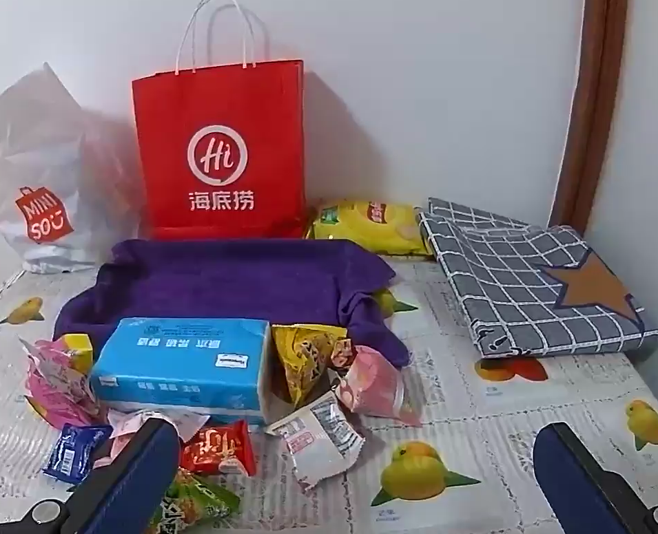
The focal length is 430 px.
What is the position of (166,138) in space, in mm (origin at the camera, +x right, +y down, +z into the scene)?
(-220, -175, 526)

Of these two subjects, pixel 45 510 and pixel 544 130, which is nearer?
pixel 45 510

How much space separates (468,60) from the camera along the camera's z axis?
0.574 m

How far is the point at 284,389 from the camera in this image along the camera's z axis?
0.375m

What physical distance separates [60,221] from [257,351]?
1.339 feet

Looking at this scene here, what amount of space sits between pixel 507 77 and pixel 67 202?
2.246 feet

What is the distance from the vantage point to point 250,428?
0.341m

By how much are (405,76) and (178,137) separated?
339 mm

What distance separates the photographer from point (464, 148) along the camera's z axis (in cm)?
65.1

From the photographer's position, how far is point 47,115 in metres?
0.454

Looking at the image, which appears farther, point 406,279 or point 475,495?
point 406,279

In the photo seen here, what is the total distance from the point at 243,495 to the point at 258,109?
1.421ft

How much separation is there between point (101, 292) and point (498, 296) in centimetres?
47.8

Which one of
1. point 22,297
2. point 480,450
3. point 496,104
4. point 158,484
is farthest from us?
point 496,104

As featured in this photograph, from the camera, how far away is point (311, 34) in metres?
0.555

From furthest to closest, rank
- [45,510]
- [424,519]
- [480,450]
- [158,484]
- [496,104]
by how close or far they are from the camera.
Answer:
[496,104] > [480,450] > [424,519] > [158,484] > [45,510]

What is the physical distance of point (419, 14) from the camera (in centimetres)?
53.7

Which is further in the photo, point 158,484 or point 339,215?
point 339,215

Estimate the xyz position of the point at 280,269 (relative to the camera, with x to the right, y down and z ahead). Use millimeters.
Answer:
(-65, 3, 566)

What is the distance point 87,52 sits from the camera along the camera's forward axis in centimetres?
53.5

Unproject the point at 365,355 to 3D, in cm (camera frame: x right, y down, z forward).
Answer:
(2.9, 7.2, 33.9)

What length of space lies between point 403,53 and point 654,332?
52.0 centimetres

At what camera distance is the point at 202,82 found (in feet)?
1.602
